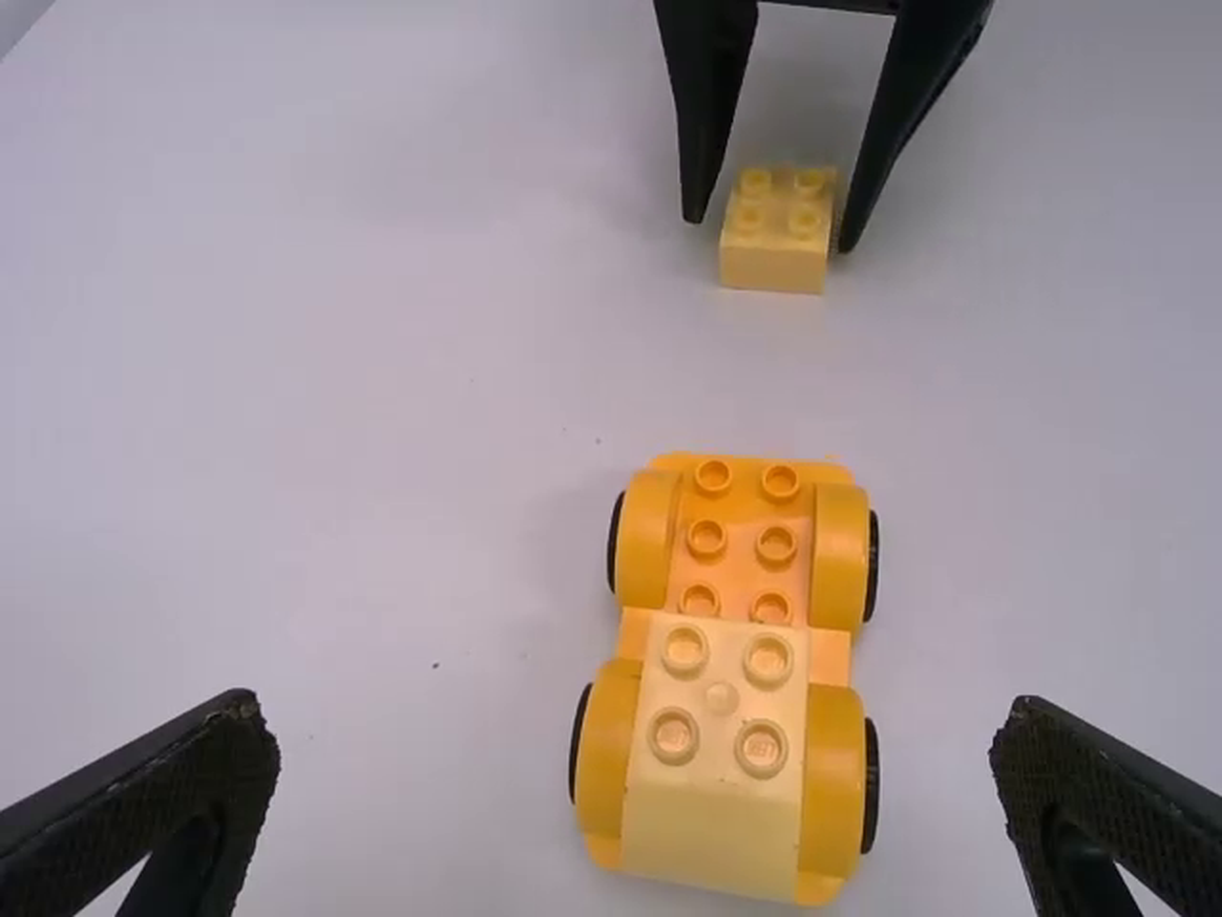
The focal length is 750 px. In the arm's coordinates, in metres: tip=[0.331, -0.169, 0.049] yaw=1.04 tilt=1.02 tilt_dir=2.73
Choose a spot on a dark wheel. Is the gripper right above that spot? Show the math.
Dark wheel: pixel (871, 734)
Going straight down, the gripper lands at: (681, 788)
Error right in the image ≈ 0.036 m
Error up in the image ≈ 0.010 m
Image right, in the arm's axes = (cos(yaw), sin(yaw)) = (cos(1.04), sin(1.04)) = (0.506, 0.862)
Image up, in the arm's axes = (-sin(yaw), cos(yaw)) = (-0.862, 0.506)
Move = error right × image right + error up × image up = 0.036 × (0.506, 0.862) + 0.010 × (-0.862, 0.506) = (0.010, 0.036) m
Goal = tip + move = (0.331, -0.169) + (0.010, 0.036) = (0.341, -0.133) m
Length of the move = √(0.010² + 0.036²) = 0.037 m
Lined up (within 0.02 m)? 0.037 ≥ 0.02, so no
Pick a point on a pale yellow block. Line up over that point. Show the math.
Pale yellow block: pixel (774, 247)
Going straight down, the gripper lands at: (681, 788)
Error right in the image ≈ 0.032 m
Error up in the image ≈ 0.150 m
Image right, in the arm's axes = (cos(yaw), sin(yaw)) = (cos(1.04), sin(1.04)) = (0.506, 0.862)
Image up, in the arm's axes = (-sin(yaw), cos(yaw)) = (-0.862, 0.506)
Move = error right × image right + error up × image up = 0.032 × (0.506, 0.862) + 0.150 × (-0.862, 0.506) = (-0.113, 0.103) m
Goal = tip + move = (0.331, -0.169) + (-0.113, 0.103) = (0.218, -0.066) m
Length of the move = √((-0.113)² + 0.103²) = 0.153 m
Lined up already (within 0.02 m)? 0.153 ≥ 0.02, so no
